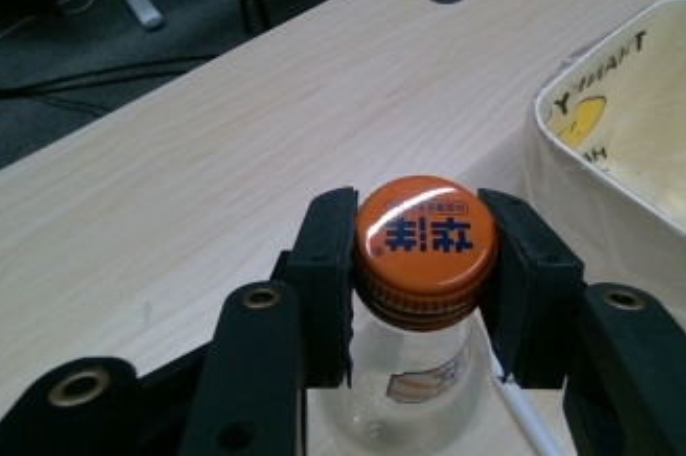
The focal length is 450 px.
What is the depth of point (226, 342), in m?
0.061
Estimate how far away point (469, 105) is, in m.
0.424
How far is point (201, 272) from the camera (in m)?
0.341
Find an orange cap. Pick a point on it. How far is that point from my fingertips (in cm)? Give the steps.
Where the fingertips would meet: at (419, 231), depth: about 11.2 cm
Orange cap: at (425, 226), depth: about 9.0 cm
Forward = object depth - fingertip depth = 9.0 - 11.2 = -2.2 cm
Right of the fingertips: about -0.1 cm
Down from the fingertips: about -0.2 cm
Total distance = sqrt(forward^2 + right^2 + down^2) = sqrt((-2.2)^2 + (-0.1)^2 + (-0.2)^2) = 2.2 cm
